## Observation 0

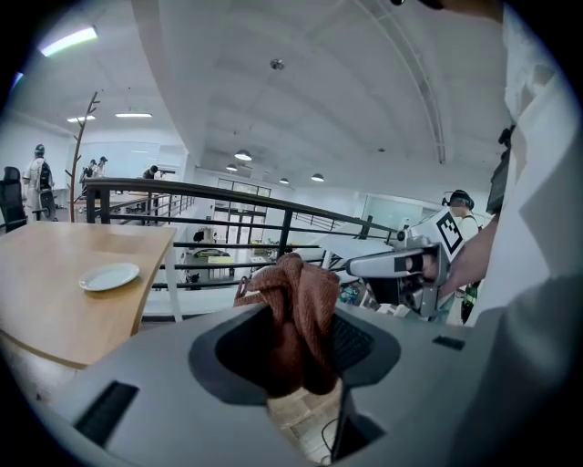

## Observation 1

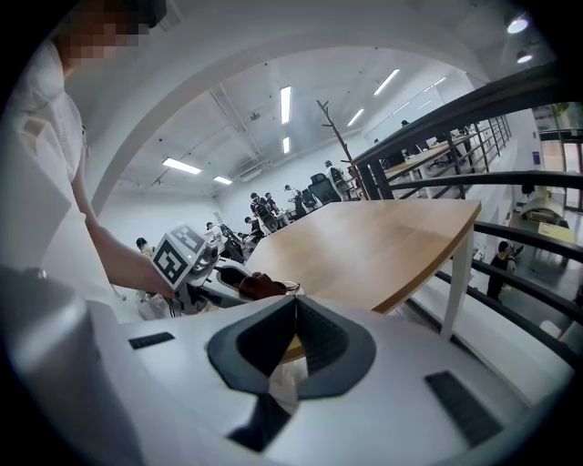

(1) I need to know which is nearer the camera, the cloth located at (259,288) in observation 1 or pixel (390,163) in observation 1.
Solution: the cloth located at (259,288) in observation 1
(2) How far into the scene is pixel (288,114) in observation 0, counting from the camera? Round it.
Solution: roughly 2.9 m
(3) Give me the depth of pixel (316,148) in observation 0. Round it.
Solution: roughly 4.5 m
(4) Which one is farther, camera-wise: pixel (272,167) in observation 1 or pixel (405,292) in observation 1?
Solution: pixel (272,167) in observation 1
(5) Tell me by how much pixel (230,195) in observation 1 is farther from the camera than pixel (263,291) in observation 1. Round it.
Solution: roughly 4.8 m
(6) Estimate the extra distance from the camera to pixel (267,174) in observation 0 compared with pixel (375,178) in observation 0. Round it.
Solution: roughly 2.2 m
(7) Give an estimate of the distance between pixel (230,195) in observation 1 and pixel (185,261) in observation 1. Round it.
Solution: roughly 5.5 m
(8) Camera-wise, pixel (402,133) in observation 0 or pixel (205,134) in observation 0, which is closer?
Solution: pixel (402,133) in observation 0
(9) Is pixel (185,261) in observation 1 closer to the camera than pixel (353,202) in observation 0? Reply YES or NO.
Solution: YES
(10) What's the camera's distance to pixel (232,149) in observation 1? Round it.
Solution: roughly 3.6 m
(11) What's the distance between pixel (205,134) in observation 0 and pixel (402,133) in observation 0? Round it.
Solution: roughly 6.0 m
